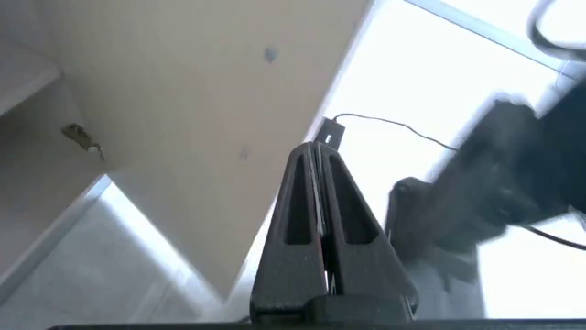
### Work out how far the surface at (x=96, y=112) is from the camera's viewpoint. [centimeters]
52.0 cm

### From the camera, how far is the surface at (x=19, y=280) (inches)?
24.4 in

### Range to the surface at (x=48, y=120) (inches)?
24.1 in

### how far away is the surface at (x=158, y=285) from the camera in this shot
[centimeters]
69.9 cm

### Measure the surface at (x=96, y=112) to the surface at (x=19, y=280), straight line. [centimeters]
41.9 cm

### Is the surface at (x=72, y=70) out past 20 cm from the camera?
Yes

